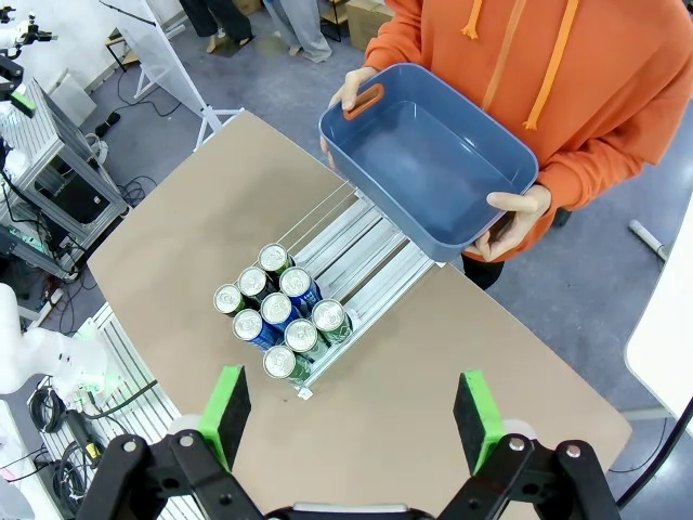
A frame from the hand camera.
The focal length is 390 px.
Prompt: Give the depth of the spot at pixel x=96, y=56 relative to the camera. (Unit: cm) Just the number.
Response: 234.3

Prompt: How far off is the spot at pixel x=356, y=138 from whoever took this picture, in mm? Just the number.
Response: 627

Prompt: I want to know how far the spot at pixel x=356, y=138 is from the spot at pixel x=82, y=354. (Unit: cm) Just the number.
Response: 82.0

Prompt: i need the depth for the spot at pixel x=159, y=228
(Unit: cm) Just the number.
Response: 87.3

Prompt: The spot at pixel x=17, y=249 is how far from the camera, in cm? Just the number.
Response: 145.4

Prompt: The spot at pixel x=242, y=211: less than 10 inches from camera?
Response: no

